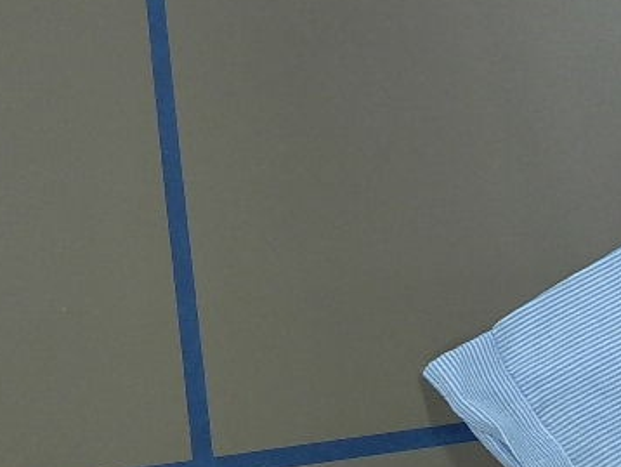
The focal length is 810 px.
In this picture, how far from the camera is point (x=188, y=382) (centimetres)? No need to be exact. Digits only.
39
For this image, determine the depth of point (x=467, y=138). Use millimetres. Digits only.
438
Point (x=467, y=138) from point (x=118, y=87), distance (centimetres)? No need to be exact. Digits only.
19
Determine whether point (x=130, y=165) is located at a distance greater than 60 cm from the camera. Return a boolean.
false
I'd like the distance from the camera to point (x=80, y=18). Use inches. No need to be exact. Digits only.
18
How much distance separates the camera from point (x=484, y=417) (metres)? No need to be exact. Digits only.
0.37
